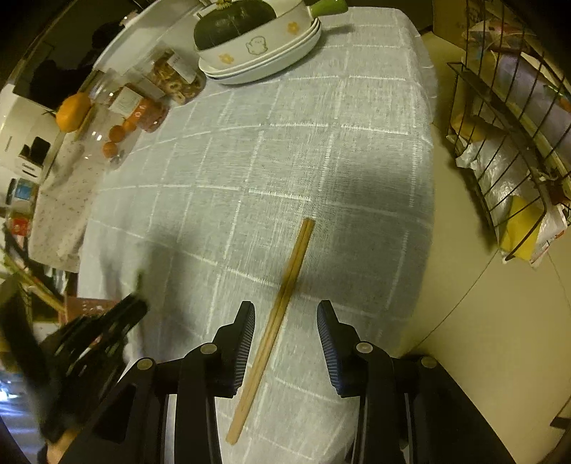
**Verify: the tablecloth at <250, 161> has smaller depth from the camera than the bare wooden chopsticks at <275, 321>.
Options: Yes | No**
No

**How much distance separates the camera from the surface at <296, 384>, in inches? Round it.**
6 inches

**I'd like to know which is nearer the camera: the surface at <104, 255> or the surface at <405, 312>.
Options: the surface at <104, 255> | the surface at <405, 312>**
the surface at <405, 312>

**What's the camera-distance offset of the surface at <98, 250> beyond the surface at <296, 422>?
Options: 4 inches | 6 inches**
6 inches

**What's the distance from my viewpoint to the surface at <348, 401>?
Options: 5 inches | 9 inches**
5 inches

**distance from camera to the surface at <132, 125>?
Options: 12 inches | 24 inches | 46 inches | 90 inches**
12 inches

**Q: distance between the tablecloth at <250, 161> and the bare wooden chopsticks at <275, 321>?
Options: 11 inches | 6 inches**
6 inches

